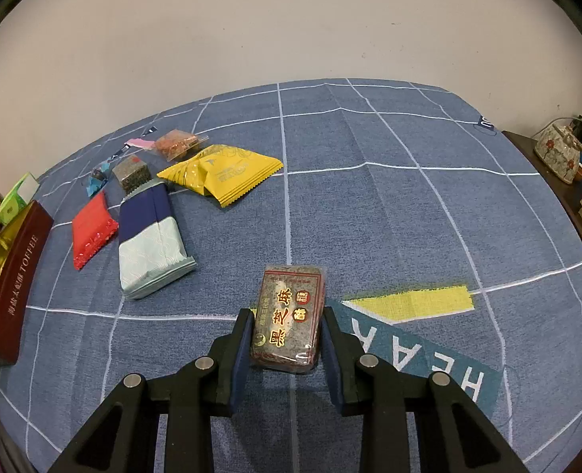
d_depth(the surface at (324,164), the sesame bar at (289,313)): 0.102 m.
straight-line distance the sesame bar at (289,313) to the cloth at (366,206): 0.103 m.
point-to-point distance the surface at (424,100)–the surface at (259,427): 0.442 m.
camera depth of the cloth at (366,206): 0.173 m.
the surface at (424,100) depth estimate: 0.306 m.
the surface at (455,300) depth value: 0.119 m.
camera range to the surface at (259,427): 0.091 m.
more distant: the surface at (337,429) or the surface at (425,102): The surface at (425,102).
